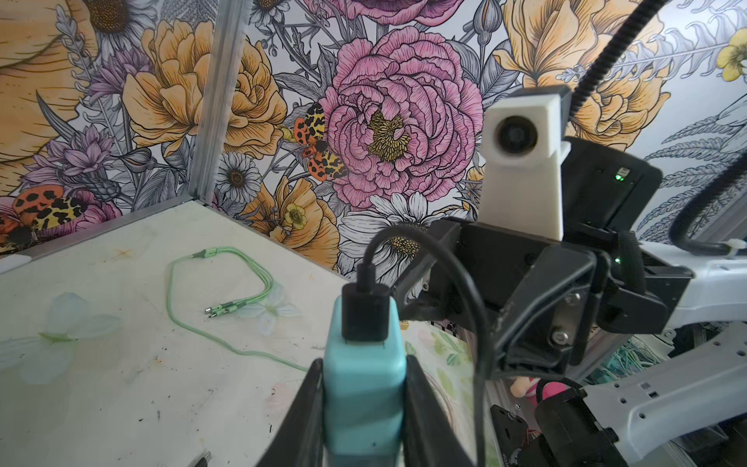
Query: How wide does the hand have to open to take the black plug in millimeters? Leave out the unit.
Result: 15
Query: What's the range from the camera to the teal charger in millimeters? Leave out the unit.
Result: 79
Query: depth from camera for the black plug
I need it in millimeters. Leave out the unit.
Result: 82
